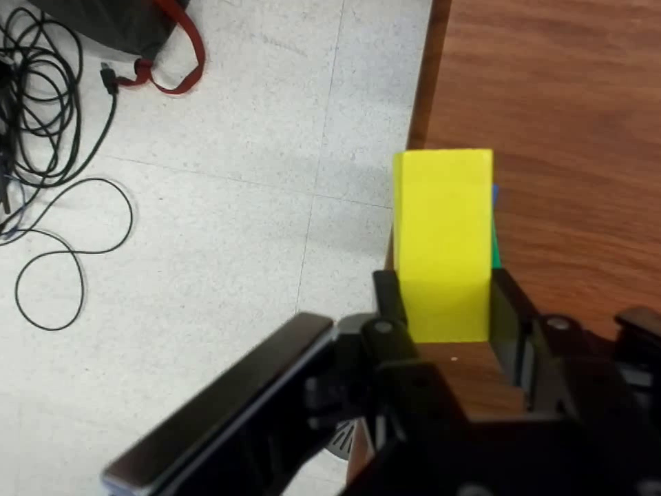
measured distance point (x=300, y=171) to point (x=117, y=109) (metres) ... 0.397
straight-line distance point (x=606, y=129) to point (x=456, y=293) (metres) ... 0.111
depth offset point (x=269, y=40) relative to point (x=456, y=293) (metres) ... 0.817
point (x=606, y=129) distance to camera (metres) ... 0.205
camera-to-point (x=300, y=171) distance (metres) ... 1.006
farther from viewpoint point (x=200, y=402) vs point (x=117, y=109) ... point (x=117, y=109)
point (x=556, y=45) depth (from camera) (metres) ... 0.203
3D dist point (x=200, y=402) to point (x=556, y=45) (metres) ... 0.194
